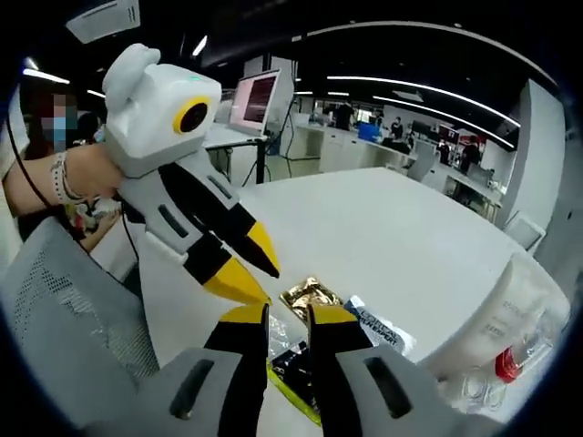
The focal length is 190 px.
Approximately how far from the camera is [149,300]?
0.20m

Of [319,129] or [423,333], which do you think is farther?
[319,129]

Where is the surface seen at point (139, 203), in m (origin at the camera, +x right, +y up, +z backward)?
(-0.090, 0.010, -0.091)

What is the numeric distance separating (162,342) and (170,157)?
202 millimetres

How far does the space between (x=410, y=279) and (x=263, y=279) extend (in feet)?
0.82

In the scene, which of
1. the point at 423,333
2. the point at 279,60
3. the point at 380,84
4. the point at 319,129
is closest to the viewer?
the point at 423,333

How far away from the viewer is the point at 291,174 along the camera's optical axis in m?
2.87

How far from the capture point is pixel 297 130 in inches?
133.49

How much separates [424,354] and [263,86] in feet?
2.56

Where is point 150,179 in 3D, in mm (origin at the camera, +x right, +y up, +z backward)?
(-90, 26, -101)

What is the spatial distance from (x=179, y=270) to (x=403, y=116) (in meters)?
6.14

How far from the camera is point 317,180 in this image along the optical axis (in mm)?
651

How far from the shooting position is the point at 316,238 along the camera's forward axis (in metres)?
0.36

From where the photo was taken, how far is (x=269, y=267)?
6.10 inches

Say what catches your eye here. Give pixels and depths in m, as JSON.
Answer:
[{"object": "gold sachet", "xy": [310, 296], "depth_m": 0.247}]

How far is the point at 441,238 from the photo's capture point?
0.40 meters

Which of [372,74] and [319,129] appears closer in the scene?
[319,129]

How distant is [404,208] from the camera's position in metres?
0.54
